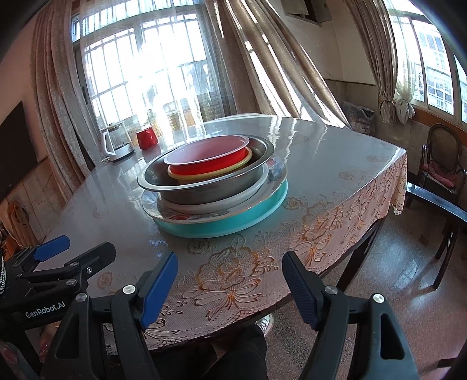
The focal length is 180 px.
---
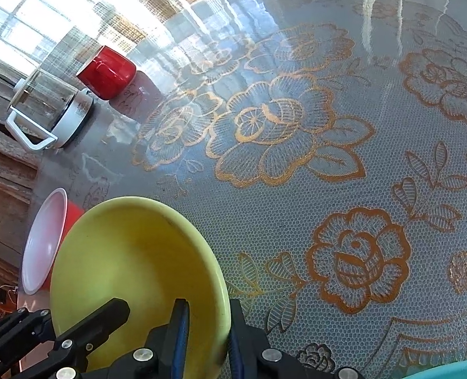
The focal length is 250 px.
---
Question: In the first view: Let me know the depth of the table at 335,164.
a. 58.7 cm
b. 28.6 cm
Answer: b

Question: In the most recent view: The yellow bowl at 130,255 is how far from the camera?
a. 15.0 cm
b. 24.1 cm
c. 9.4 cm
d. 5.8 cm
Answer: a

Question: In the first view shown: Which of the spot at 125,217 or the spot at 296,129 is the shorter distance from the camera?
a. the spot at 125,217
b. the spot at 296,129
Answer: a

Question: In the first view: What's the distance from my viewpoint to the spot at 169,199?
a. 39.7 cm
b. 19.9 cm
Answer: b

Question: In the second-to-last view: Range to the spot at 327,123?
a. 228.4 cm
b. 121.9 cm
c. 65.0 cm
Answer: b

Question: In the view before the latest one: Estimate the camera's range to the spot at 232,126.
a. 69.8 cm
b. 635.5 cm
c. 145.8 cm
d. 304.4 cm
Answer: a

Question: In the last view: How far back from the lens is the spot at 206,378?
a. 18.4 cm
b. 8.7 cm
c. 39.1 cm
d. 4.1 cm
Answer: b

